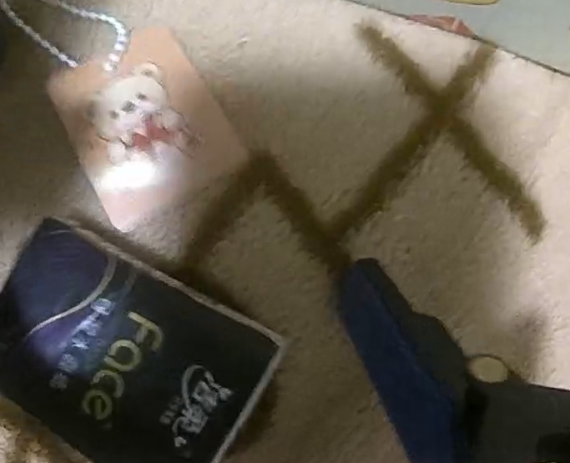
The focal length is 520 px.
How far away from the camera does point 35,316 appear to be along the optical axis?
0.333ft

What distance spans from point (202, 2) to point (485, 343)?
11.3 centimetres

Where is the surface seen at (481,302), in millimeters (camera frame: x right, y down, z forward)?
(47, 18, 117)

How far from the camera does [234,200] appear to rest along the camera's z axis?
4.69 inches

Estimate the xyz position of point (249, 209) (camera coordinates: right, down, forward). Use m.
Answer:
(-0.008, -0.005, 0.119)

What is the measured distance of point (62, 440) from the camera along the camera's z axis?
4.35 inches

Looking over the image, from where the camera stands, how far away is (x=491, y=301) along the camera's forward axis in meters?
0.12

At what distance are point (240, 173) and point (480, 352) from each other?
0.238ft

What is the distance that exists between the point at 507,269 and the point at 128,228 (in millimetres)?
92

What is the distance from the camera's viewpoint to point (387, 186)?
12.0cm

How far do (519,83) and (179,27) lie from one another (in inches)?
3.64

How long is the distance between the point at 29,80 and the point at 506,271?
0.437ft

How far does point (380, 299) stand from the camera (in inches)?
3.87

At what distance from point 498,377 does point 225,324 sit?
2.08 inches

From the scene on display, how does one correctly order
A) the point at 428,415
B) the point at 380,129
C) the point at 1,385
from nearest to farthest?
the point at 428,415, the point at 1,385, the point at 380,129

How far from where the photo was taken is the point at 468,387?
0.265 ft

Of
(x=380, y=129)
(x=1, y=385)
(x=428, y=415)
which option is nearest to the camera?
(x=428, y=415)

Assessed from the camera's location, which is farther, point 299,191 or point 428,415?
point 299,191

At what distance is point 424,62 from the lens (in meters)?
0.12

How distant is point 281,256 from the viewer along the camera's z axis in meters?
0.12

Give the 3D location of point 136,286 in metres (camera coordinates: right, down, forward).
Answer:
(-0.030, 0.012, 0.102)

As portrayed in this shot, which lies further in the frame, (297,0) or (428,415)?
(297,0)
